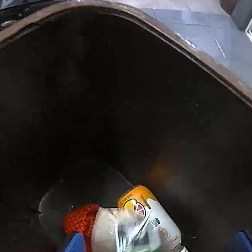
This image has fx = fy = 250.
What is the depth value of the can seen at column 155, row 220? roughly 0.344 metres
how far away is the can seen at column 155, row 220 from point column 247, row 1 roughly 1.409 metres
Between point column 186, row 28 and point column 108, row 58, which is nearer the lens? point column 108, row 58
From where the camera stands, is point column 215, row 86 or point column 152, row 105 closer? point column 215, row 86
